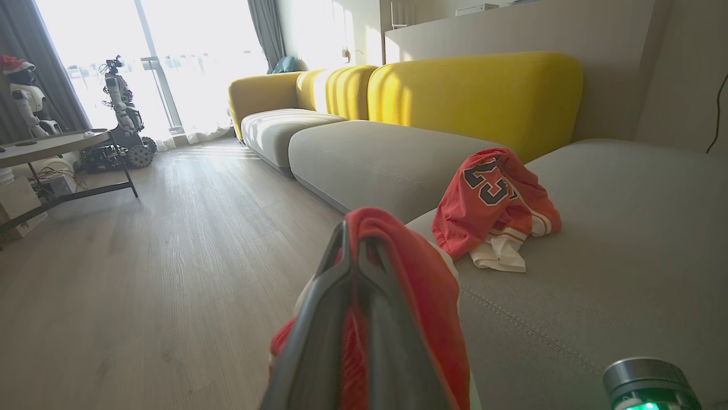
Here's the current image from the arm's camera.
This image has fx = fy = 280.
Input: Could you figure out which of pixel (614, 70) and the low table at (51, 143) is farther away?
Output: That's the low table at (51, 143).
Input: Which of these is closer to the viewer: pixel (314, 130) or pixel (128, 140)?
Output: Pixel (314, 130) is closer.
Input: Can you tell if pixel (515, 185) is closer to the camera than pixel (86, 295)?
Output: yep
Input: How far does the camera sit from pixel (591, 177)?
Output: The depth is 0.70 meters.
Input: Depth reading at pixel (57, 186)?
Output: Roughly 1.90 meters.
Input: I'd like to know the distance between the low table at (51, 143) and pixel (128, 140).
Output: 1.16 meters
